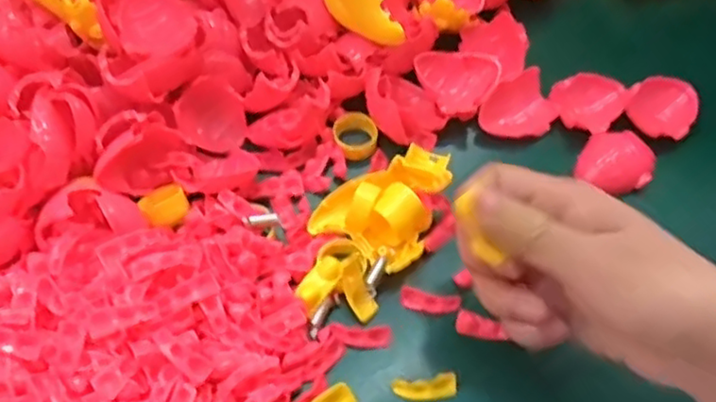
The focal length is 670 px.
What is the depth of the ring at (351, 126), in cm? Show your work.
Endpoints: (355, 112), (355, 161)
Actual span ≈ 2.8 cm
Span in pixels = 161 - 112 = 49 px
Distance from the camera = focal length · actual span / span in pixels = 670 · 2.8 / 49 = 38.3 cm
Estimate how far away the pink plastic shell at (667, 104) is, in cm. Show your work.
Endpoints: (625, 107), (699, 107)
Actual span ≈ 4.3 cm
Span in pixels = 699 - 625 = 74 px
Distance from the camera = focal length · actual span / span in pixels = 670 · 4.3 / 74 = 38.9 cm
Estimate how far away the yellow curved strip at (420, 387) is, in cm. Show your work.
Endpoints: (394, 393), (457, 384)
Actual span ≈ 3.0 cm
Span in pixels = √((457 - 394)² + (393 - 384)²) = 64 px
Distance from the camera = focal length · actual span / span in pixels = 670 · 3.0 / 64 = 31.4 cm
